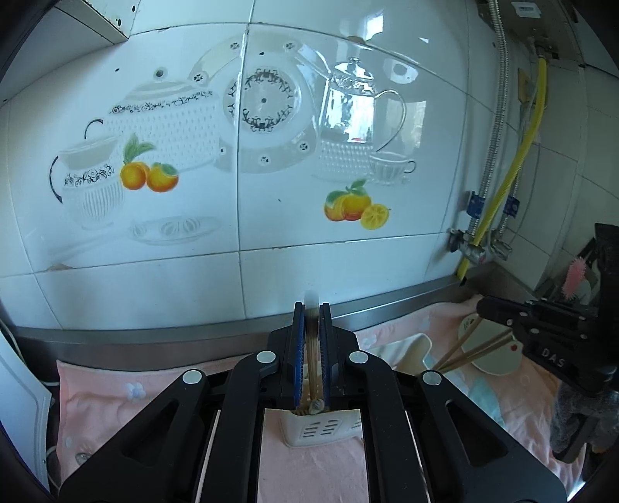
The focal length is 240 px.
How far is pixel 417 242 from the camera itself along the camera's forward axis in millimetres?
364

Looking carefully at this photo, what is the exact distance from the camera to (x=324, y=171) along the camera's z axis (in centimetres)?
25.1

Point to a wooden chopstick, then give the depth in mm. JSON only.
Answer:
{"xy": [312, 348], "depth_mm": 117}

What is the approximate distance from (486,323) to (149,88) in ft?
2.358

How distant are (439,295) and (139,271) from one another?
0.511 metres

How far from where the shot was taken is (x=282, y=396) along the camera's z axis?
6.4 centimetres

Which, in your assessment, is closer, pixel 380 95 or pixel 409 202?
pixel 380 95

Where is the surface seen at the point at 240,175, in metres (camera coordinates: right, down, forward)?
(-0.071, -0.074, 0.221)

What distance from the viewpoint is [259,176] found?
22.9cm

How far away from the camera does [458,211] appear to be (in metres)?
0.368

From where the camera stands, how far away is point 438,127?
0.271 metres

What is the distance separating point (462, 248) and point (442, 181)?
14.1 cm

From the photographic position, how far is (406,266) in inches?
15.13

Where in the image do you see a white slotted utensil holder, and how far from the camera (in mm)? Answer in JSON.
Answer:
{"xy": [323, 428], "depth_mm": 208}

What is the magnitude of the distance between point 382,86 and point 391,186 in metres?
0.130

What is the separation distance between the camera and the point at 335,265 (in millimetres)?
324

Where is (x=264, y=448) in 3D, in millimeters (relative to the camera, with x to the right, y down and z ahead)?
(-65, 270, 236)

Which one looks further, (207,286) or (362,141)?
(207,286)

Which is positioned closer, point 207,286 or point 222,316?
point 207,286
